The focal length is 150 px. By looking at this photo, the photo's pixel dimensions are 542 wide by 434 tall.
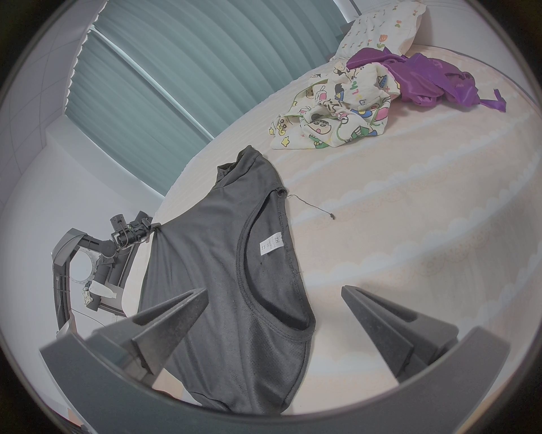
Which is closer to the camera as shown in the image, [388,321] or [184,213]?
[388,321]

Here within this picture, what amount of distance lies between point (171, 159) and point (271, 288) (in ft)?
7.391

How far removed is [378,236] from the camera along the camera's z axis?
116 millimetres

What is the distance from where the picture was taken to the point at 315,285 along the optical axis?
0.420 feet

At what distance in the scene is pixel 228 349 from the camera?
12.9 centimetres

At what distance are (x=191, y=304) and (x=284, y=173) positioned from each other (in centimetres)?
23.2

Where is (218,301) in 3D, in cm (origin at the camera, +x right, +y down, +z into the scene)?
(-7.2, 11.4, 17.7)

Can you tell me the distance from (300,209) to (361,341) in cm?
15.3

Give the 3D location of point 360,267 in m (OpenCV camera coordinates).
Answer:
(0.079, 0.044, 0.113)

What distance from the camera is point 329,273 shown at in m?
0.127

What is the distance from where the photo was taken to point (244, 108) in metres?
1.255

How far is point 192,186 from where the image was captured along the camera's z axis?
0.635 m

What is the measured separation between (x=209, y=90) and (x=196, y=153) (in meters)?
0.797

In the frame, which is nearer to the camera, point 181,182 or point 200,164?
point 200,164

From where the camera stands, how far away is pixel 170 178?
198.3 cm

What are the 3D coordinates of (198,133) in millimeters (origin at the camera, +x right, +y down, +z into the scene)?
(-830, -975, 1451)

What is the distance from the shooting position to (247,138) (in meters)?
0.516

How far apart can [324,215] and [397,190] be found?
86 mm

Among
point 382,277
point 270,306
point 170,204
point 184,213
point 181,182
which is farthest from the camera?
point 181,182

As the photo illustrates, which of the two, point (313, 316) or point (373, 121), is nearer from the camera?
point (313, 316)

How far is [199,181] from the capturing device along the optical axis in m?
0.592

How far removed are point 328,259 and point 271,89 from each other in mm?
1586

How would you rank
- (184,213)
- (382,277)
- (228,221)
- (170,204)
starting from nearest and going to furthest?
(382,277), (228,221), (184,213), (170,204)
